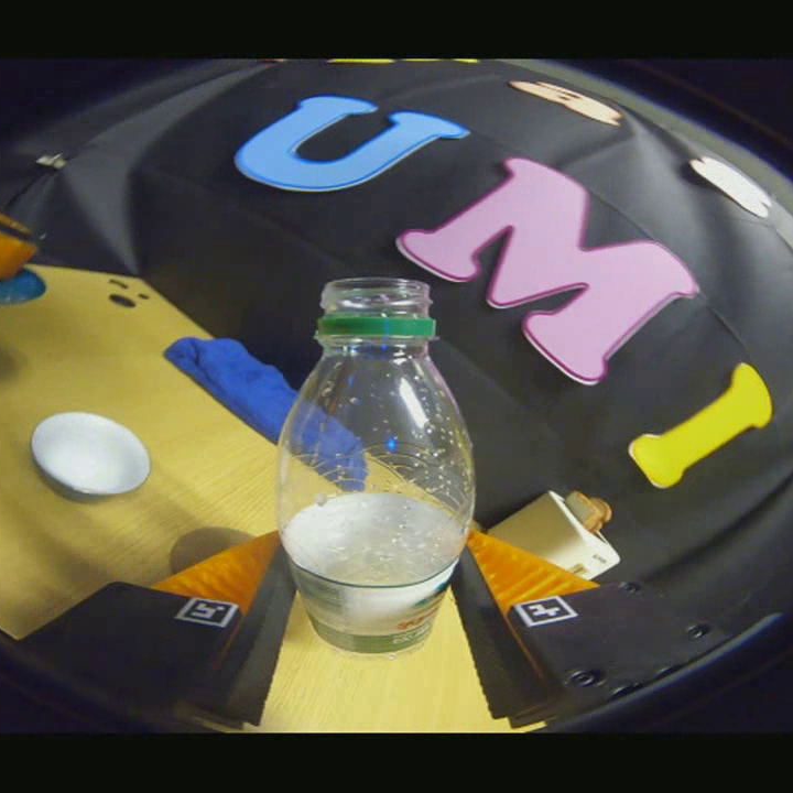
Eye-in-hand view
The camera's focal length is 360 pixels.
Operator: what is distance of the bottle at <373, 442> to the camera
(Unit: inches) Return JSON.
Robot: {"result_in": 3.7}
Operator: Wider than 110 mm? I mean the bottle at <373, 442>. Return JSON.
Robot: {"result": false}
